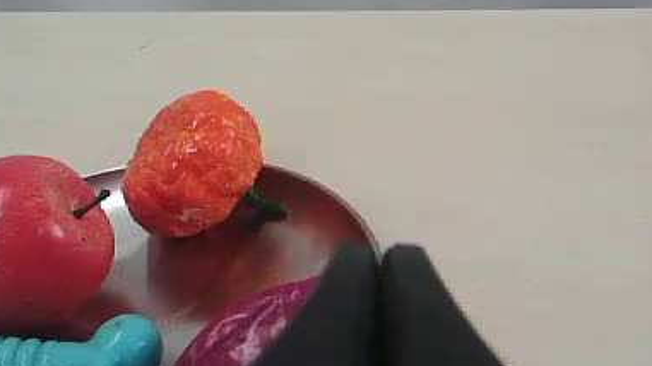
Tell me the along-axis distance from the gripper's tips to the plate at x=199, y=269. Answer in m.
0.277
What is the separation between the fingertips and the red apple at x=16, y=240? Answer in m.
0.301
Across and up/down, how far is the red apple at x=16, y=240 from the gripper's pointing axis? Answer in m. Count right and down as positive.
[-0.151, 0.119]
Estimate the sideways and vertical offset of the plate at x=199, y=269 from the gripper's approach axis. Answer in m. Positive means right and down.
[-0.081, 0.164]
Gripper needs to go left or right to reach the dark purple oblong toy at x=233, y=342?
left
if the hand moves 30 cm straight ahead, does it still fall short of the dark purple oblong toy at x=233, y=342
No.
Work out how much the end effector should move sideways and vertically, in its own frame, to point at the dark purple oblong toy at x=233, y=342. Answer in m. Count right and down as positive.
[-0.050, 0.140]
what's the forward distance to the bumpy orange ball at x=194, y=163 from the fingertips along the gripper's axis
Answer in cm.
28.6
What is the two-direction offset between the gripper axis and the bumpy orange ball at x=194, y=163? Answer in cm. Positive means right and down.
[-8.1, 10.8]
